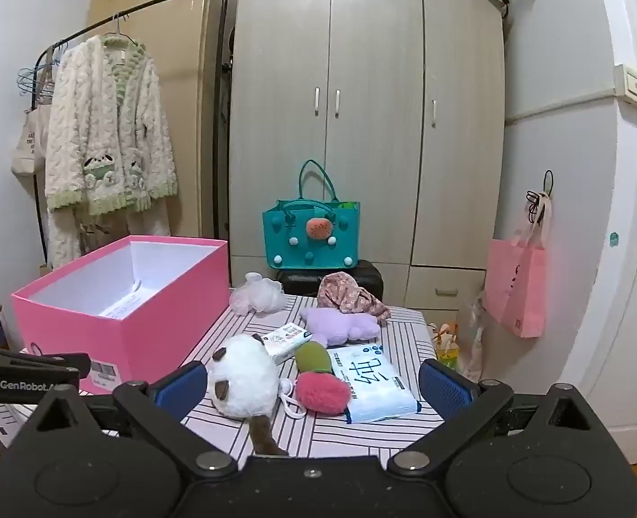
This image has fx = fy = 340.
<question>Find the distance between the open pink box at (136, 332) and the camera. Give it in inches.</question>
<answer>10.9 in</answer>
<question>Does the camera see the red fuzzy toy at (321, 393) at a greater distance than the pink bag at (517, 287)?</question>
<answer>No</answer>
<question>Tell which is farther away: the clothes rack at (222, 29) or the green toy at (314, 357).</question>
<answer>The clothes rack</answer>
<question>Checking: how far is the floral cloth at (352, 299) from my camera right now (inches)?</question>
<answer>18.1 in</answer>
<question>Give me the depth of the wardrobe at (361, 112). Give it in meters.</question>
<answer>1.098 m</answer>
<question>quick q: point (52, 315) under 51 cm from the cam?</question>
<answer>Yes</answer>
